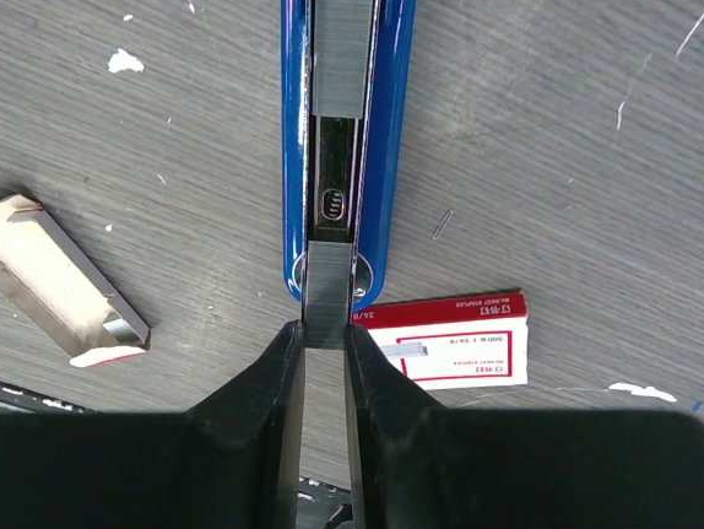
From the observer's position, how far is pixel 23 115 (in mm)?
149

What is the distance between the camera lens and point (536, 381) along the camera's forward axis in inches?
8.33

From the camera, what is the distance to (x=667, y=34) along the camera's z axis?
4.97 inches

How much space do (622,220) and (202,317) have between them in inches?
6.32

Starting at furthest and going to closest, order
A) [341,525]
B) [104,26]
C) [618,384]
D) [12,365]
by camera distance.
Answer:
[341,525], [12,365], [618,384], [104,26]

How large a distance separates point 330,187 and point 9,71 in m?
0.106

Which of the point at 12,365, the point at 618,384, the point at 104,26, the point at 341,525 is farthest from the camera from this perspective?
the point at 341,525

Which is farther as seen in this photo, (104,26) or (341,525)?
(341,525)

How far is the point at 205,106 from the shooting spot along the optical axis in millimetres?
144

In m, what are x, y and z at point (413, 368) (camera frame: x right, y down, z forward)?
(0.025, 0.042, 0.196)

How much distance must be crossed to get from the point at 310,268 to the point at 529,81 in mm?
79

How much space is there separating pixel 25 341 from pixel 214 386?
9.1 cm

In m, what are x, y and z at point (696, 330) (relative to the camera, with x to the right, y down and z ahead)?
(0.132, 0.025, 0.188)

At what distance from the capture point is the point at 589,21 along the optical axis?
12.5 cm

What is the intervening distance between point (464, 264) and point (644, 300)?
69 mm

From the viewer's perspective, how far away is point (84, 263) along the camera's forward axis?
0.590ft

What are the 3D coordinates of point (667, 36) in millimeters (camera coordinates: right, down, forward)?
(80, -58, 126)

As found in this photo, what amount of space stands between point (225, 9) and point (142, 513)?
0.131 meters

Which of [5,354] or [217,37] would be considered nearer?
[217,37]

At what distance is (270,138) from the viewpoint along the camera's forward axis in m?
0.149

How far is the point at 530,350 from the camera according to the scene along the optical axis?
20.0cm

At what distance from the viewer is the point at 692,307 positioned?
181 millimetres
